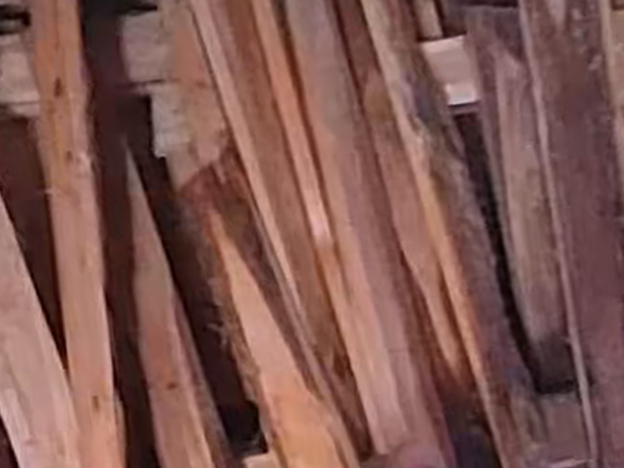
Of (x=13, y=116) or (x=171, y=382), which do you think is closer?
(x=171, y=382)

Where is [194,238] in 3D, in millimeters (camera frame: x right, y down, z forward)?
(-90, 3, 899)

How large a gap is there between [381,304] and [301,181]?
111mm

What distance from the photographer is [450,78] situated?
974 mm

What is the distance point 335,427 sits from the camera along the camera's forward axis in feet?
2.720

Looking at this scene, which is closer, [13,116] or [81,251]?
[81,251]

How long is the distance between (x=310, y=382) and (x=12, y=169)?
0.304 metres

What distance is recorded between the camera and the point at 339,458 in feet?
2.707

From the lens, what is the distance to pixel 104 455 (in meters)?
0.806

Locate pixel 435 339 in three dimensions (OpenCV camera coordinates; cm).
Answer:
(9.2, 8.0, 89.4)

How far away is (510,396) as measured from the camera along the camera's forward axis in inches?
34.17

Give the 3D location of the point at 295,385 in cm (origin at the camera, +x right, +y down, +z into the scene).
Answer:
(-1.2, 10.9, 84.2)

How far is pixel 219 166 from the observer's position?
0.880 metres

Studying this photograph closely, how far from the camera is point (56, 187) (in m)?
0.874

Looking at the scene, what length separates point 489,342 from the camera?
879 millimetres

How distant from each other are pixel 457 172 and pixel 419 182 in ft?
0.116

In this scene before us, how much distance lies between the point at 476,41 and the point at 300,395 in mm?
329

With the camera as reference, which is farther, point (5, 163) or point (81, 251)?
point (5, 163)

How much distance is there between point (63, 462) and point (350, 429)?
0.211 m

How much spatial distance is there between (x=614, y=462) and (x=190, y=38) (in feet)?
1.498

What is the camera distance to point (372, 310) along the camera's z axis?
0.860m
